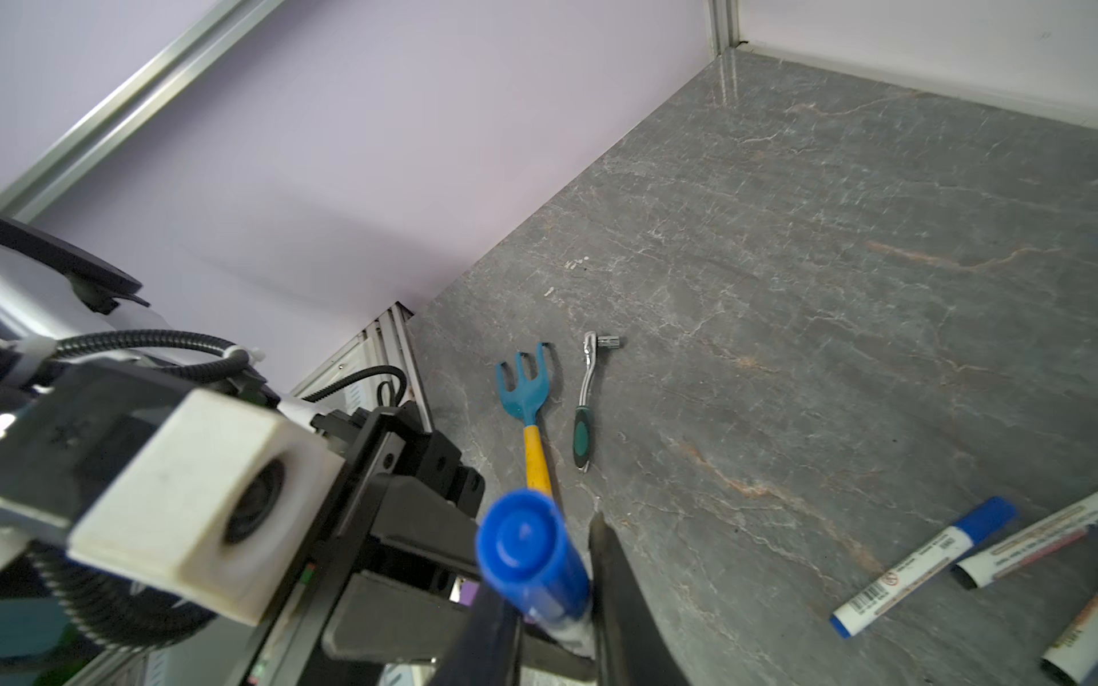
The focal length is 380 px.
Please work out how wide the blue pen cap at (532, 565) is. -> ~1.3 cm
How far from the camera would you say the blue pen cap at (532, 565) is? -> ~5.6 cm
